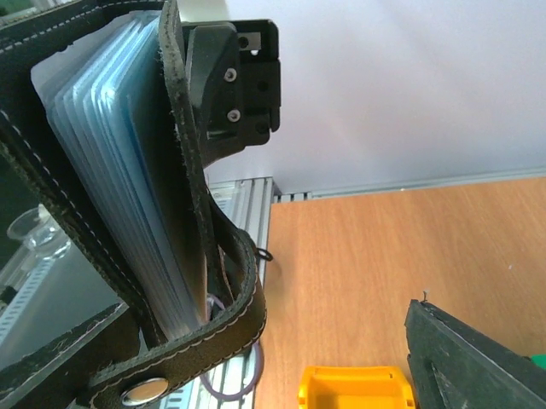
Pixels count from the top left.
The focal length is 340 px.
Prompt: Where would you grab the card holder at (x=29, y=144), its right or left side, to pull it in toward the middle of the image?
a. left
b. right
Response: b

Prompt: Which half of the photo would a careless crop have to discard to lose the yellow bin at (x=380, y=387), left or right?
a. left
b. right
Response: b

